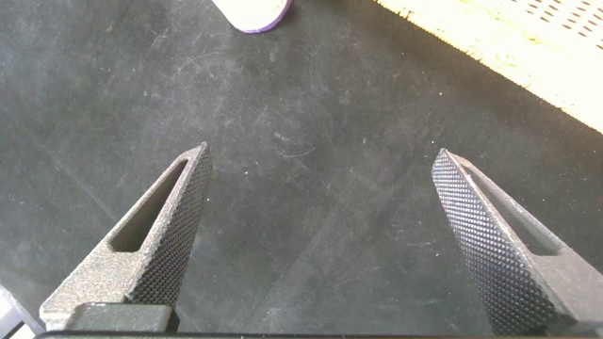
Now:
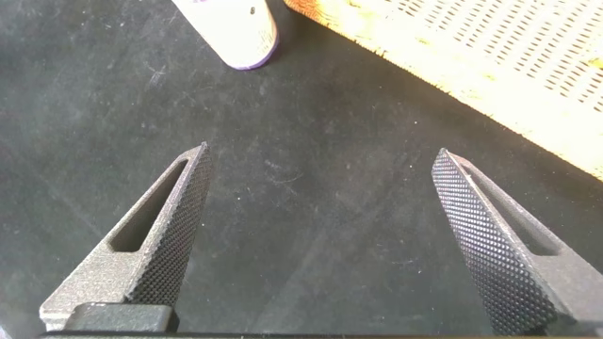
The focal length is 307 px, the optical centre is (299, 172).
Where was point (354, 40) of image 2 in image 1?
[375, 0]
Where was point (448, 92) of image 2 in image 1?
[479, 60]
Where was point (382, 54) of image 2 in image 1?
[407, 15]
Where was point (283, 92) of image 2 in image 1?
[295, 59]
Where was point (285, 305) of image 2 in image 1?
[293, 284]
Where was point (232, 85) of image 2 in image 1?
[240, 50]
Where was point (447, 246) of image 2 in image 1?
hidden
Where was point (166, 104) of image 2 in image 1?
[169, 71]
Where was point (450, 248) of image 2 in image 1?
hidden
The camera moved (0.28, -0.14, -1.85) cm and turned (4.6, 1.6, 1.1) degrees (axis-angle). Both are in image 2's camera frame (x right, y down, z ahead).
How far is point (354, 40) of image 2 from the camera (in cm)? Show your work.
In image 1: (375, 0)
Lens distortion: small
Without the rotation = (375, 0) rotated by (-4.6, -1.6, -1.1) degrees = (360, 31)
Disparity in y = 31 - 40 = -9 px, too small to triangulate
Depth ≈ 29.1 cm
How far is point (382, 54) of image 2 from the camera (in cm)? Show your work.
In image 1: (407, 15)
Lens distortion: small
Without the rotation = (407, 15) rotated by (-4.6, -1.6, -1.1) degrees = (391, 44)
Disparity in y = 44 - 54 = -10 px
Pixels from centre = 44 - 172 = -128 px
Depth = (focal length × move down - pixels from centre × move ahead) / disparity = (307 × (-0.14) - (-128) × (-1.85)) / (-10) = (-42.98 - 236.8) / (-10) = -279.78 / (-10) = 28.0 cm
